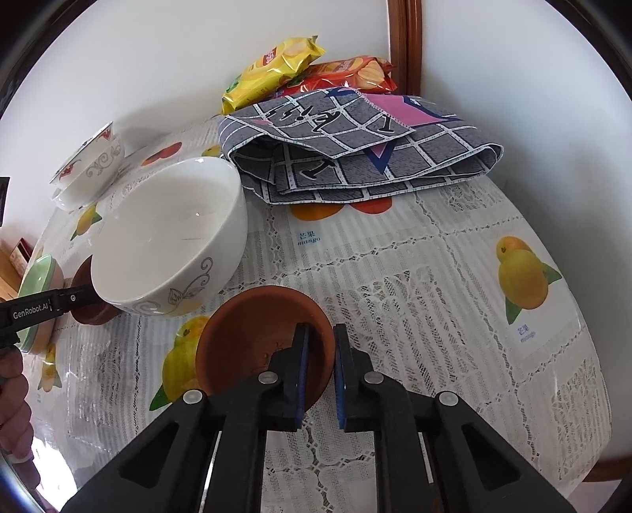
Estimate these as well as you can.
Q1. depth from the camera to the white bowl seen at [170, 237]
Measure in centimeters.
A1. about 18.0 cm

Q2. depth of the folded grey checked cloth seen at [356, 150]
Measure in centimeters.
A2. about 18.2 cm

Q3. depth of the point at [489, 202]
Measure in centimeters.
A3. about 18.3 cm

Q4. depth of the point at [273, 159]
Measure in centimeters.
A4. about 20.2 cm

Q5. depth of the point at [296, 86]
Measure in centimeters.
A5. about 29.4 cm

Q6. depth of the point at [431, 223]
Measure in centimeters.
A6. about 17.4 cm

